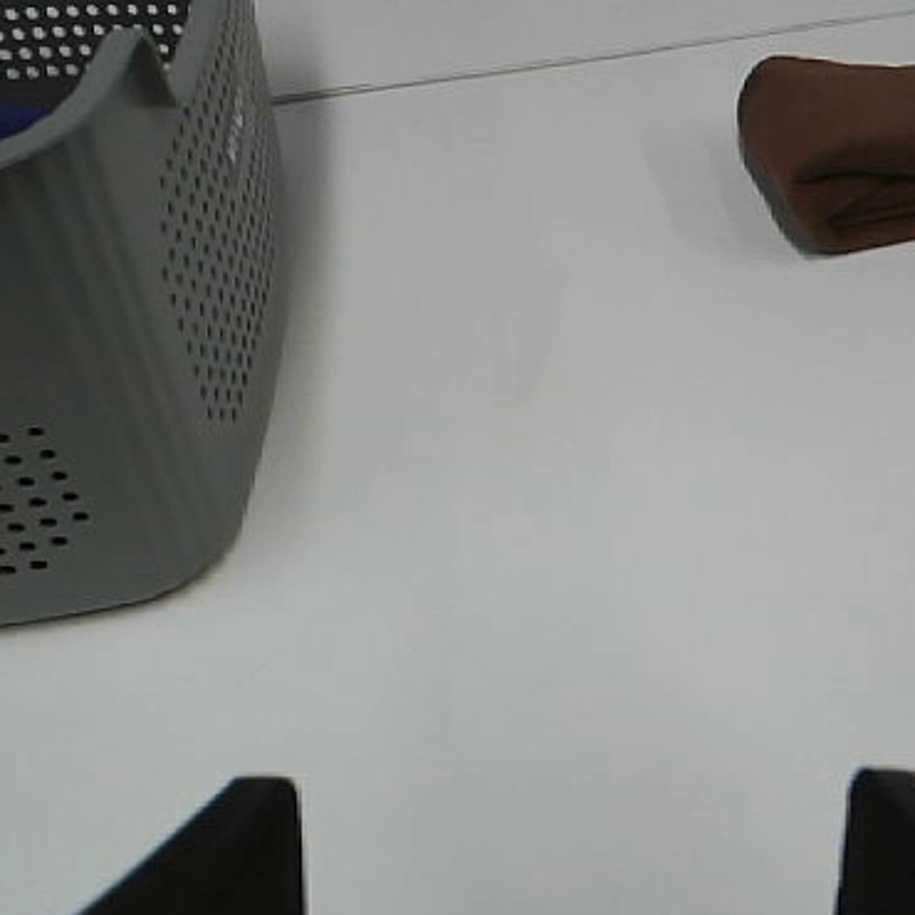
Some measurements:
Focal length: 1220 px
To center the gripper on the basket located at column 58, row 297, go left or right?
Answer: left
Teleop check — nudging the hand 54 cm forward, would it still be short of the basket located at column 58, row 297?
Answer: nope
